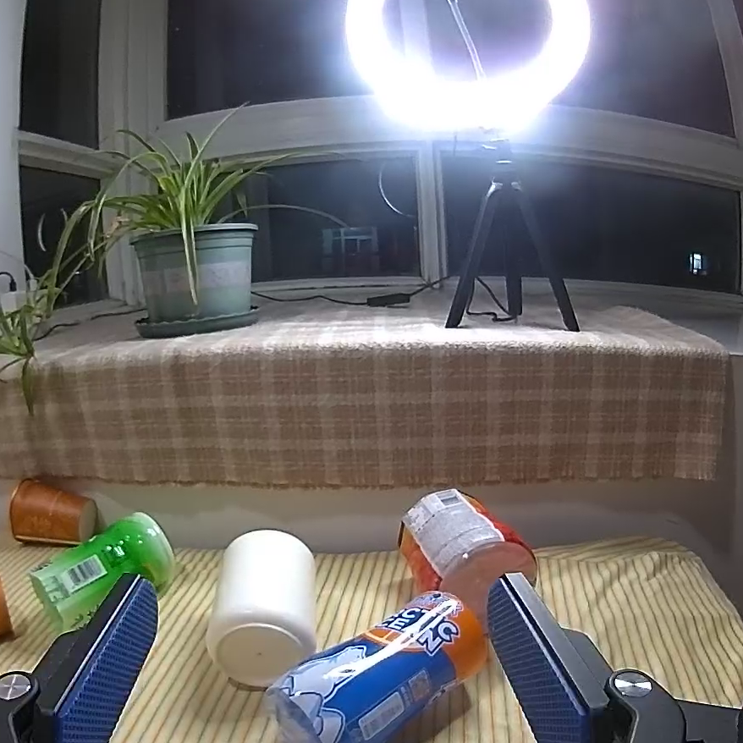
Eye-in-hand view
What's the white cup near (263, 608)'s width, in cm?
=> Around 6.7 cm
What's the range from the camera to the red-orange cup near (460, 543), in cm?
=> Around 33.5 cm
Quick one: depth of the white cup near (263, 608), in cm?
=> Around 30.5 cm
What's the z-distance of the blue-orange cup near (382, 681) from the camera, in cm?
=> Around 25.1 cm
